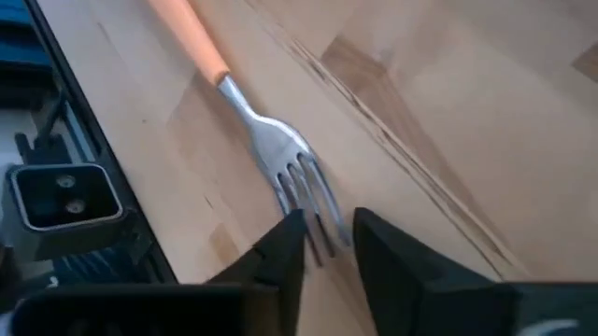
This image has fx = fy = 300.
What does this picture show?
It shows a close view of an orange-handled fork on a wooden surface, with dark gripper fingers near its tines.
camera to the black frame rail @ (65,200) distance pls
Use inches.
6.4
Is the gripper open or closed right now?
Partly open, with a gap between its fingers.
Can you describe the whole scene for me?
A metal fork with an orange handle lies diagonally on a light wooden surface with some darker brown patches. Two dark gripper fingers reach up from the bottom of the view near the fork's tines. Along the left side, a black edge borders the wood, with some dark equipment beyond it.
